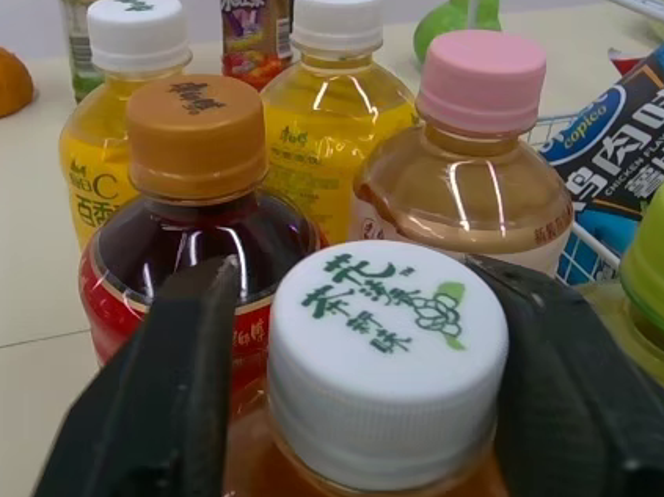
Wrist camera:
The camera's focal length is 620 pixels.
Prompt: Which sits closer to the camera, the small yellow bottle @ x=140, y=27 or the white cap @ x=386, y=331, in this frame? Format: JSON
Response: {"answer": "white cap"}

Prompt: Ignore everything else; how wide is the pink cap @ x=481, y=82? [inches] Format: JSON
Response: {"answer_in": 1.1}

Prompt: What's the white cap @ x=386, y=331's width? [inches] Format: JSON
Response: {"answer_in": 1.1}

